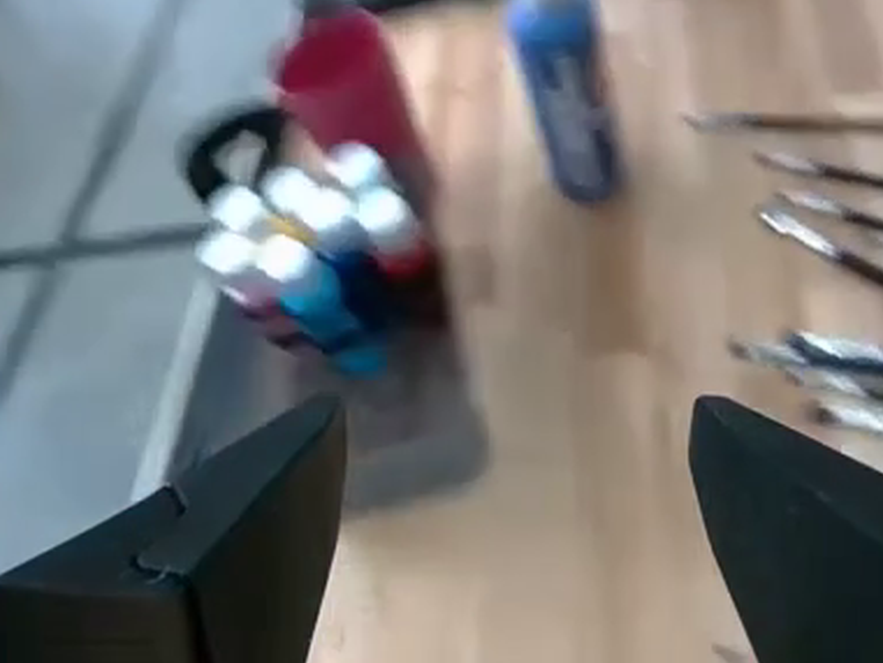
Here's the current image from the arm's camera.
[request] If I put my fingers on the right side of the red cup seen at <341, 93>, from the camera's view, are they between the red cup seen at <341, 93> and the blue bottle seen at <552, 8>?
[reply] yes
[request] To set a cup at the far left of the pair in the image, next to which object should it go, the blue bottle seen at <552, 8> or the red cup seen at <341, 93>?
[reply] the red cup
